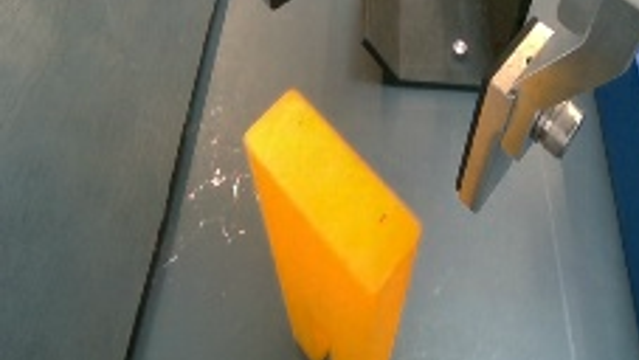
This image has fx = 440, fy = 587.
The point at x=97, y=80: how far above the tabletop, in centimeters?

5

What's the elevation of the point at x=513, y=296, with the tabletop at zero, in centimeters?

0

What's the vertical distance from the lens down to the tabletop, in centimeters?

25

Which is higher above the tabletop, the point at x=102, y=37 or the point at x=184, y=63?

point at x=102, y=37

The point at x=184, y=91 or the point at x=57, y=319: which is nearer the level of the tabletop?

point at x=184, y=91

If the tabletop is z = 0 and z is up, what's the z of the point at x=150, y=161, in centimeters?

2

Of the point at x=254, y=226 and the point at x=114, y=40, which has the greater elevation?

point at x=114, y=40

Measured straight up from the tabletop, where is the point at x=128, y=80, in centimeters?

4

